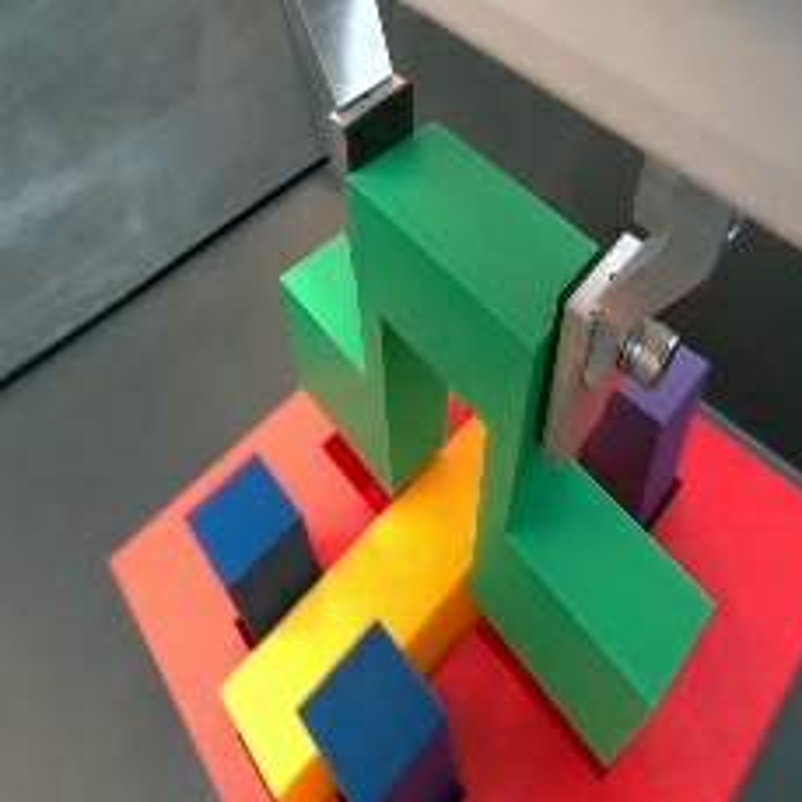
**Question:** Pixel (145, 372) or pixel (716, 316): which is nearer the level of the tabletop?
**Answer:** pixel (145, 372)

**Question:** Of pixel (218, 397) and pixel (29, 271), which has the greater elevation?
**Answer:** pixel (29, 271)

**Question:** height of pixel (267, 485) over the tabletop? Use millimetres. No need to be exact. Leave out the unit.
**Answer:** 109

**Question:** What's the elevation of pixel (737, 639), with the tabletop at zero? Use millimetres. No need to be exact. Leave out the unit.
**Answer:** 55

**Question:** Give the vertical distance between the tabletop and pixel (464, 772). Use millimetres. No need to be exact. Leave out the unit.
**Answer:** 55

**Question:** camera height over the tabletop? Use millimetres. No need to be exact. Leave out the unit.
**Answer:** 257

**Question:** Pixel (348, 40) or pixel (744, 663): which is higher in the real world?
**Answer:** pixel (348, 40)

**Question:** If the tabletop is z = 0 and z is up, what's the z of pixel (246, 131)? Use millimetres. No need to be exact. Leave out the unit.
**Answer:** 35

